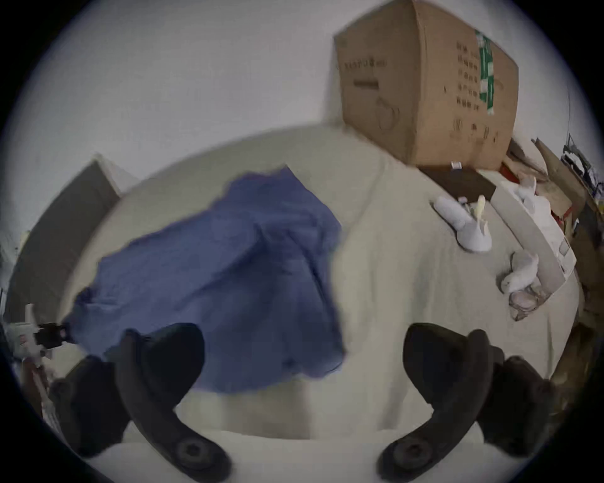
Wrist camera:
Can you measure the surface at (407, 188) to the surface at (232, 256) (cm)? About 36 centimetres.
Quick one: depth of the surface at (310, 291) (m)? Maybe 0.20 metres.
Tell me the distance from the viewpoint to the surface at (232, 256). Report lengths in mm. Roughly 254 millimetres.
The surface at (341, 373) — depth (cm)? Approximately 14 centimetres.
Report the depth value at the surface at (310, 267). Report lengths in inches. It's roughly 9 inches from the lens.
